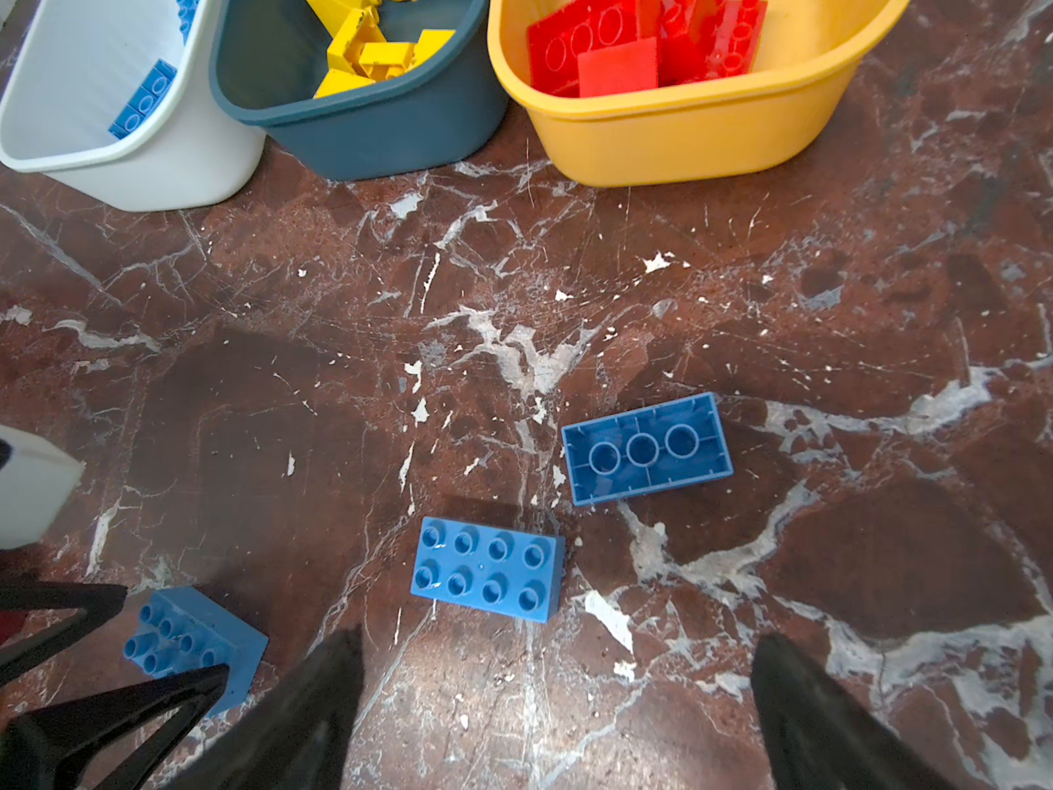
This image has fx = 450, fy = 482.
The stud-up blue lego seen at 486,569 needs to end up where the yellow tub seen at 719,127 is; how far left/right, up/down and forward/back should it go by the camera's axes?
Right by 3.8 inches, up by 6.8 inches, back by 0.3 inches.

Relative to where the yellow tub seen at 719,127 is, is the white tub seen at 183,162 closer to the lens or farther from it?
Farther.

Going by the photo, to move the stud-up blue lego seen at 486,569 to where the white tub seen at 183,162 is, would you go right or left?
Left.

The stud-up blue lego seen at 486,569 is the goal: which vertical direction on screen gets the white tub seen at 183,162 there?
Down.

